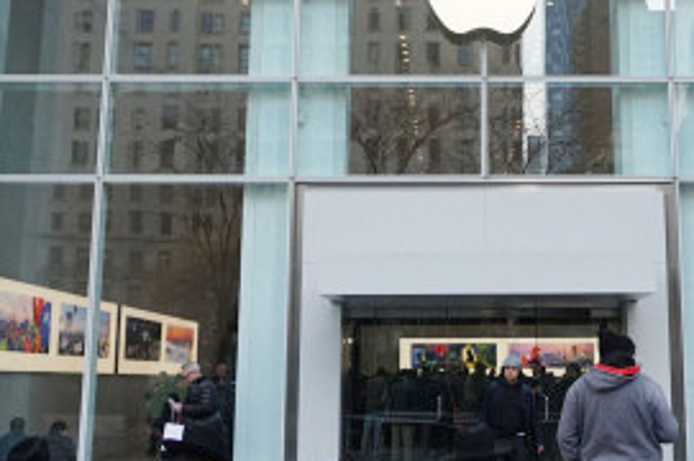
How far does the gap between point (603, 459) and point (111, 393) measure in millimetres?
8740

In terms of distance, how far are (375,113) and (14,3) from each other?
5.43m

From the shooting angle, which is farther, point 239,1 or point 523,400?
point 239,1

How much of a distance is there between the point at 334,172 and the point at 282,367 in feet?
8.83

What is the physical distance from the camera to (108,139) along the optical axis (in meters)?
15.0

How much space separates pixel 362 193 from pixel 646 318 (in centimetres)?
416

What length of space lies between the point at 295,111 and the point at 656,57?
5.14 meters

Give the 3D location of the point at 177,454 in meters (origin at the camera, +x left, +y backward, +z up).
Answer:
(0.81, -5.35, -1.08)

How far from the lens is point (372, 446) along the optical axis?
14091 millimetres

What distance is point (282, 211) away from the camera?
47.8 feet

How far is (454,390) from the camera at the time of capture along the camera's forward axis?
14.4m

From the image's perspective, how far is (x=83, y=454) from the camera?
14.2 metres

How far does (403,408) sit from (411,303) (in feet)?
4.62

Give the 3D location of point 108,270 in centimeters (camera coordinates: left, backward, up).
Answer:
(314, -1465, -51)

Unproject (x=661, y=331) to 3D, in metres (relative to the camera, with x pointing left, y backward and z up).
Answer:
(-4.16, -13.67, -1.34)

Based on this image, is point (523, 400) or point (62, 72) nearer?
point (523, 400)

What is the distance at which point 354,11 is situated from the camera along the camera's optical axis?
15017 millimetres

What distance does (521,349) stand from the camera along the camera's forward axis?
47.9 ft

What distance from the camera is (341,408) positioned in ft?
46.1

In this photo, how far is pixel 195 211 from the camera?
14.7 metres
